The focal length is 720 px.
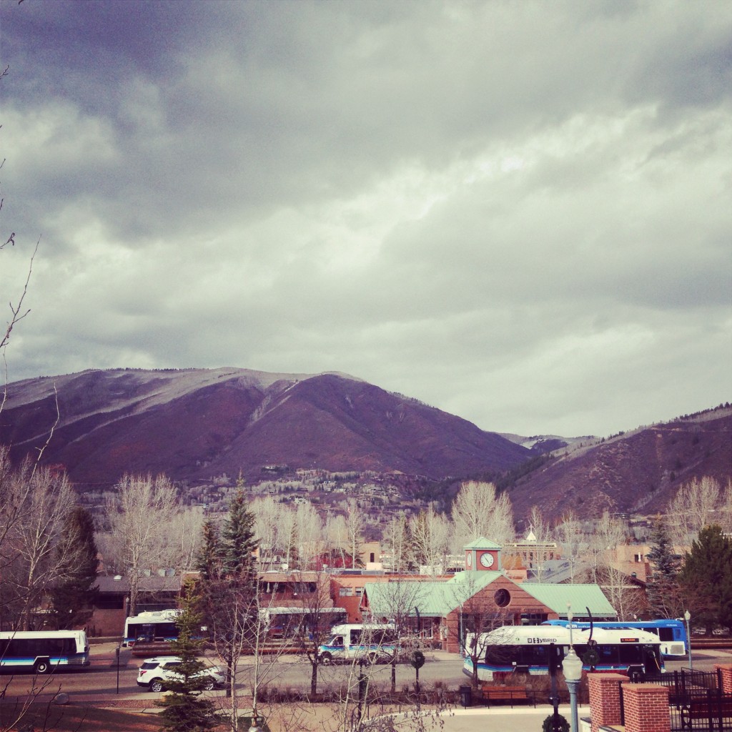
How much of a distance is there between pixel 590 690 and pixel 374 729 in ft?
20.1

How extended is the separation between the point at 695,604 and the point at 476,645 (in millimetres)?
30728

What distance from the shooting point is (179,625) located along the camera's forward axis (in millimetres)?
25141

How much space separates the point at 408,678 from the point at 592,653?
19.9m

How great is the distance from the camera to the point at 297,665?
44969 millimetres

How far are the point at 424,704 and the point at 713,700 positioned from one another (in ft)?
58.0

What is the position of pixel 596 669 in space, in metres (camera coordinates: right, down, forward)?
(12.48, 16.43, 38.81)

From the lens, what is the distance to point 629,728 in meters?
17.1

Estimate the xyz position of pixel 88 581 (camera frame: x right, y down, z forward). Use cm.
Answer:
(-2418, 1876, 6241)

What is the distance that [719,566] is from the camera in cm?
5938

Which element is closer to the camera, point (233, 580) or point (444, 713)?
point (444, 713)

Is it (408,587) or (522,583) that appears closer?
(408,587)

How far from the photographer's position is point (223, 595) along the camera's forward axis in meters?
48.0

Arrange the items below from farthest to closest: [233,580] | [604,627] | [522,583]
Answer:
[522,583] > [233,580] > [604,627]

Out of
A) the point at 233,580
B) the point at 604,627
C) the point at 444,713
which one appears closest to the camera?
the point at 444,713

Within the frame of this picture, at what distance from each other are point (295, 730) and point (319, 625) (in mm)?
21102

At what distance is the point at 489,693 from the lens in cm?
3331

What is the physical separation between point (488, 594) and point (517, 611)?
2774 mm

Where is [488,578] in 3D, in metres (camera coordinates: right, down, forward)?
(9.37, 16.26, 54.81)

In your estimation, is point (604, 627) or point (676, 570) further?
point (676, 570)

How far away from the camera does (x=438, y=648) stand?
56656mm

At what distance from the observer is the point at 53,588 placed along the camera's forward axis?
60.4m

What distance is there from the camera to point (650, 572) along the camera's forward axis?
7469cm
